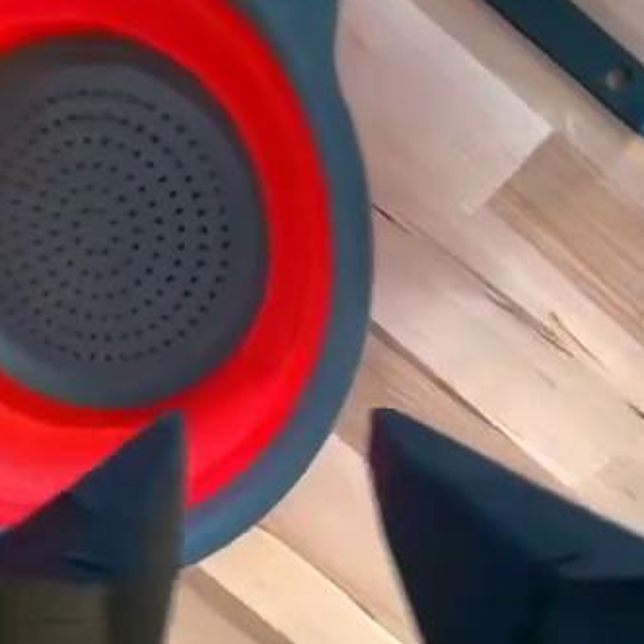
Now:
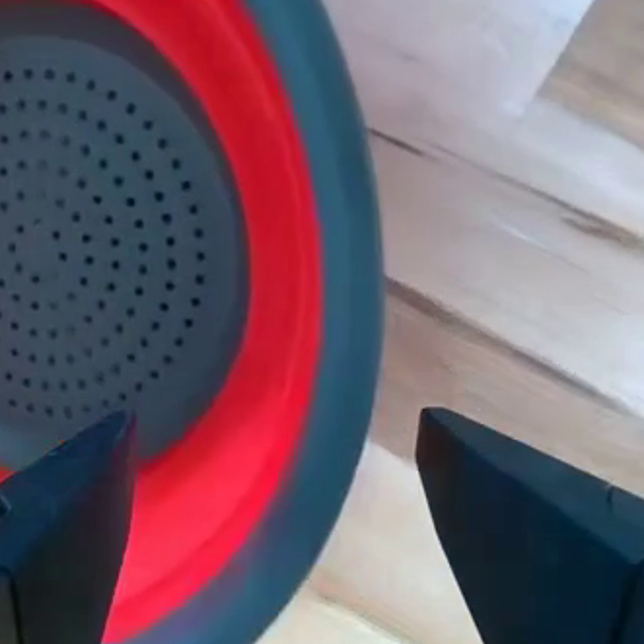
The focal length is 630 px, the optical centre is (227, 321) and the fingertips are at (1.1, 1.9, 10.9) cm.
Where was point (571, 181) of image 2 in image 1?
[495, 268]
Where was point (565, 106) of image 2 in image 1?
[501, 215]
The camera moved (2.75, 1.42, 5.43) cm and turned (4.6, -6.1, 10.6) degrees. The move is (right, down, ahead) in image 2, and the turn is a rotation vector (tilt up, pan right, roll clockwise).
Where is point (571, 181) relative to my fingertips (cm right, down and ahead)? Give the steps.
Same point in image 1: (495, 268)
Lens distortion: small
With the camera's turn undone = (495, 268) rotated by (-4.6, 6.1, -10.6) degrees = (565, 260)
Shift in y = 260 - 181 = 79 px
Pixels from centre = 260 - 321 = -61 px
Depth = (focal length · move down - pixels from centre · move ahead) / shift = (630 · 1.42 - (-61) · 5.43) / 79 = (894.6 - (-331.23)) / 79 = 1225.83 / 79 = 15.5 cm
Right of the camera = (x - centre x) · depth / focal length = (571 - 227) · 15.5 / 630 = 8.5 cm
Down from the camera = (y - centre y) · depth / focal length = (181 - 321) · 15.5 / 630 = -3.4 cm
From the fingertips = (right, down, depth) - fingertips = (8.5, -3.4, 15.5) - (1.1, 1.9, 10.9) = (7.4, -5.3, 4.6) cm
Between the fingers? no
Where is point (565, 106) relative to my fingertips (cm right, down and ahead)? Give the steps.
Same point in image 1: (501, 215)
Lens distortion: small
With the camera's turn undone = (501, 215) rotated by (-4.6, 6.1, -10.6) degrees = (559, 205)
Shift in y = 205 - 106 = 99 px
Pixels from centre = 205 - 321 = -116 px
Depth = (focal length · move down - pixels from centre · move ahead) / shift = (630 · 1.42 - (-116) · 5.43) / 99 = (894.6 - (-629.88)) / 99 = 1524.48 / 99 = 15.4 cm
Right of the camera = (x - centre x) · depth / focal length = (565 - 227) · 15.4 / 630 = 8.3 cm
Down from the camera = (y - centre y) · depth / focal length = (106 - 321) · 15.4 / 630 = -5.3 cm
From the fingertips = (right, down, depth) - fingertips = (8.3, -5.3, 15.4) - (1.1, 1.9, 10.9) = (7.2, -7.2, 4.5) cm
Between the fingers? no
